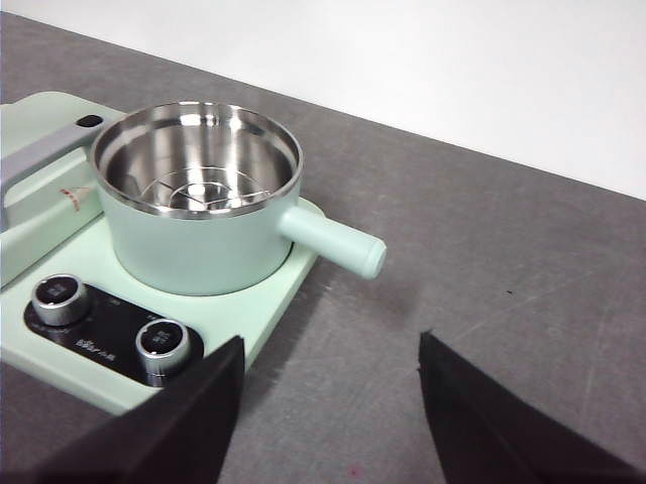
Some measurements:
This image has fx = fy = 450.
Q: Compute the depth of pixel [20, 285] in camera coordinates. I need it in inches.
A: 13
Q: Let me know the depth of pixel [450, 373]. I need it in inches.
A: 4
Q: Going by depth from the camera, is pixel [166, 441] the nearer one relative to pixel [48, 295]? Write 1 for yes and 0 for no.
A: 1
Q: Which of these is closer to the viewer: pixel [520, 220] or pixel [435, 293]?
A: pixel [435, 293]
Q: How far into the scene is pixel [159, 446], counting from the camera, in inches?
A: 3
Q: What's the distance between pixel [450, 373] and pixel [166, 441], in inches?
A: 2
Q: Length of the straight line joining pixel [520, 220] and pixel [435, 293], in inches?
A: 8
